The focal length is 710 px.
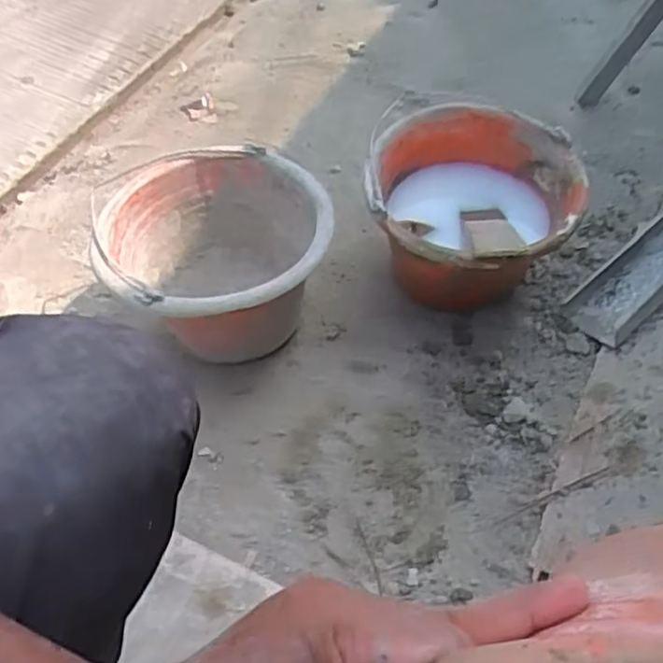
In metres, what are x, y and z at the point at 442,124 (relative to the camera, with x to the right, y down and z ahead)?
(0.130, -0.243, 0.830)

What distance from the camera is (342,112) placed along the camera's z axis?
1061 mm

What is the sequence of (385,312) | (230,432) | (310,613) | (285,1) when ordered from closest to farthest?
1. (310,613)
2. (230,432)
3. (385,312)
4. (285,1)

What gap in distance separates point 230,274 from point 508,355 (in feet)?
1.164

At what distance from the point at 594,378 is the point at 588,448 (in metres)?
0.099

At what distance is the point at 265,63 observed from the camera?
120.5 cm

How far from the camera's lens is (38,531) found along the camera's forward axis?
31.0 centimetres

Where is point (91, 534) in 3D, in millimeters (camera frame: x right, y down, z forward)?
(-110, 93, 325)

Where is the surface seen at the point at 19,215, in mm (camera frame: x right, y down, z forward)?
(-430, -160, 975)

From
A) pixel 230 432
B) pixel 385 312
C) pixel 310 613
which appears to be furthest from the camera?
pixel 385 312

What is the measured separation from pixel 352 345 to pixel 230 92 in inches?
21.37

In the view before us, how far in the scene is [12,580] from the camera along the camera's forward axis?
31.1 cm

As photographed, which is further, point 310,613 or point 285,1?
point 285,1

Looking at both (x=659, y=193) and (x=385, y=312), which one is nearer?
(x=385, y=312)

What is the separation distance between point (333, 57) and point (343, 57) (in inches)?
0.71

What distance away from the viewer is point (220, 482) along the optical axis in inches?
28.95

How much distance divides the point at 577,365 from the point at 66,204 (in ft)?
2.349

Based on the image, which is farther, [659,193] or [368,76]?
[368,76]

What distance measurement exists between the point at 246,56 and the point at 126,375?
1003mm

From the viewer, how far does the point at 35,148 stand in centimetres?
105.6

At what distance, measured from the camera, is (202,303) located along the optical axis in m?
0.679

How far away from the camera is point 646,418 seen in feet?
2.415

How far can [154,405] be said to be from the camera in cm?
33.7
